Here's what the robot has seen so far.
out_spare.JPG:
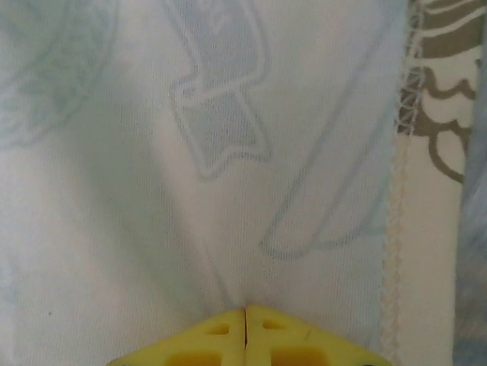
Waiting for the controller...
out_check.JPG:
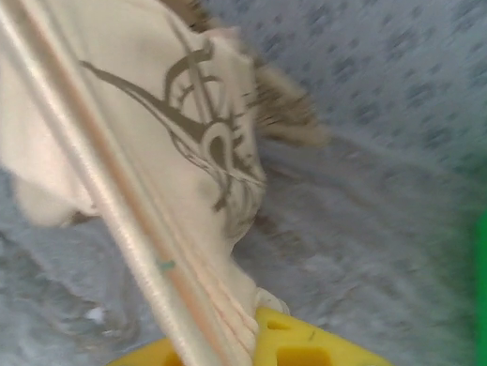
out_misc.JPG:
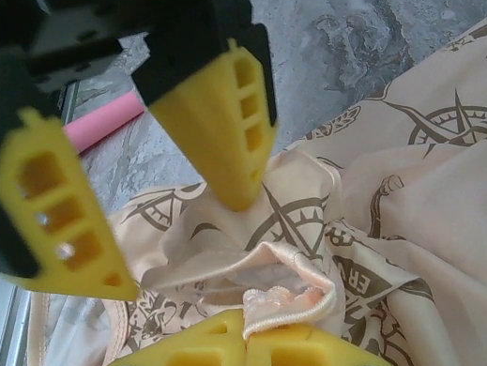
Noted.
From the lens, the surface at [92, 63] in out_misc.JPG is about 5.2 inches away.
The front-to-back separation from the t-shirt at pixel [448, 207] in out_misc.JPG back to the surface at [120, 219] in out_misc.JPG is 1.3 inches.
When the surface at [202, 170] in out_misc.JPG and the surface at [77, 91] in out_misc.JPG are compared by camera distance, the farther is the surface at [77, 91] in out_misc.JPG.
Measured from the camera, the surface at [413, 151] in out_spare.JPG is 3.4 inches away.
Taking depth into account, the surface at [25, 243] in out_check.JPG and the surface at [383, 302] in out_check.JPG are 18.5 inches apart.
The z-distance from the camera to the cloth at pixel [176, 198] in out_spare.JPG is 3.5 inches.
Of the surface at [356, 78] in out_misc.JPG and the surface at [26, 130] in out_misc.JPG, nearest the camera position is the surface at [26, 130] in out_misc.JPG.
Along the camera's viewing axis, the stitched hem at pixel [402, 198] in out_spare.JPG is 3.4 inches out.
